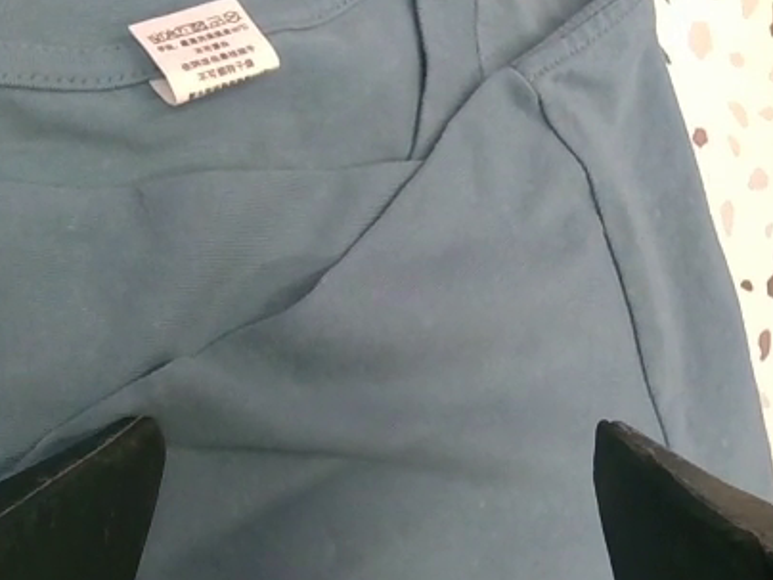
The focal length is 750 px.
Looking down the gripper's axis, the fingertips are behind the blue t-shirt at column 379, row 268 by two inches.
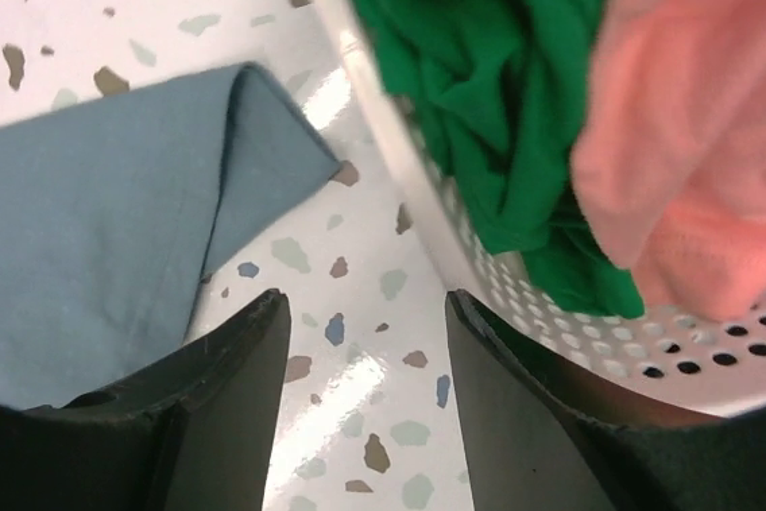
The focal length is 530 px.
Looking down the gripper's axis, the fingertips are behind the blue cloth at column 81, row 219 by three inches.
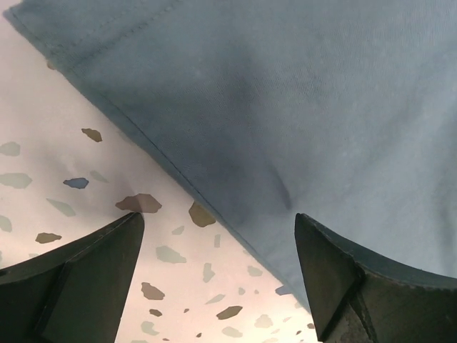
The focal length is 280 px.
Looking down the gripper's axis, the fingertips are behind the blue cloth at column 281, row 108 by one inch.
